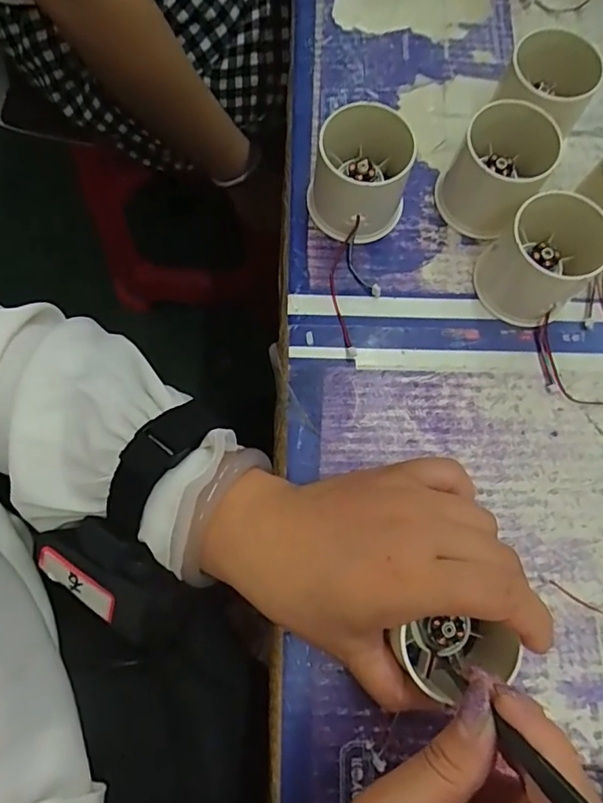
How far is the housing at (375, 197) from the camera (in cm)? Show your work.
Endpoints: (361, 102), (361, 244)
Real size ≈ 7.9 cm
Apparent size = 244 − 102 = 142 px
Focal length ≈ 530 px
Distance = focal length × real size ÷ apparent size = 530 × 7.9 ÷ 142 = 29.5 cm
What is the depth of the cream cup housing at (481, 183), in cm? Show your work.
Endpoints: (539, 107), (453, 229)
Real size ≈ 8.5 cm
Apparent size = √((539 − 453)² + (229 − 107)²) = 149 px
Distance = focal length × real size ÷ apparent size = 530 × 8.5 ÷ 149 = 30.2 cm
